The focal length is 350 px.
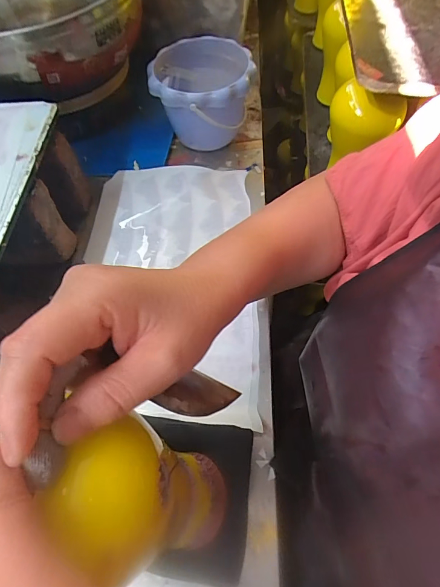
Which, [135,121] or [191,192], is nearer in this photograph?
[191,192]

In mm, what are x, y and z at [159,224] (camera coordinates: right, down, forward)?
(-89, -101, 518)

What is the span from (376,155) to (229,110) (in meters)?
0.298

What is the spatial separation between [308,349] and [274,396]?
0.139 metres

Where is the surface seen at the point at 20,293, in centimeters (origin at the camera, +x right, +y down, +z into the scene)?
(-27.5, 0.0, 48.6)

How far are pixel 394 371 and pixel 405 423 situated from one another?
0.029 metres

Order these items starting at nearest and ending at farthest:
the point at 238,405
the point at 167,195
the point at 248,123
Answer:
the point at 238,405
the point at 167,195
the point at 248,123

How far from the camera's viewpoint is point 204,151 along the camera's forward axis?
59.5 cm

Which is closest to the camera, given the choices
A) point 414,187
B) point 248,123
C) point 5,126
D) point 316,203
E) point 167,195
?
point 414,187

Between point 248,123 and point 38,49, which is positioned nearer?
point 38,49

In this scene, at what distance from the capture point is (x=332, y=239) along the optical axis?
12.15 inches

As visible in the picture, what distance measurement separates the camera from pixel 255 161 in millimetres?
574

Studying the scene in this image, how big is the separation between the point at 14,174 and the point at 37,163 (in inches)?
1.16

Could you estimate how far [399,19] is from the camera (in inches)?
18.81

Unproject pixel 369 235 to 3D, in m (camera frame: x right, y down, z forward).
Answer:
(0.122, -0.047, 0.288)

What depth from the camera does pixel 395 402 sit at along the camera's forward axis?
0.673ft

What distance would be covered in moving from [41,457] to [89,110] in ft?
1.917

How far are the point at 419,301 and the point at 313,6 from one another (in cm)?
125.7

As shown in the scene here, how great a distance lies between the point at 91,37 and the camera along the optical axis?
0.447 m

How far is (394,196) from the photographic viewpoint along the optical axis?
0.848 ft

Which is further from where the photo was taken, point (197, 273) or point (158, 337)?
point (197, 273)

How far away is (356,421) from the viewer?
226mm

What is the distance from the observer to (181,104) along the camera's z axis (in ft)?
1.613
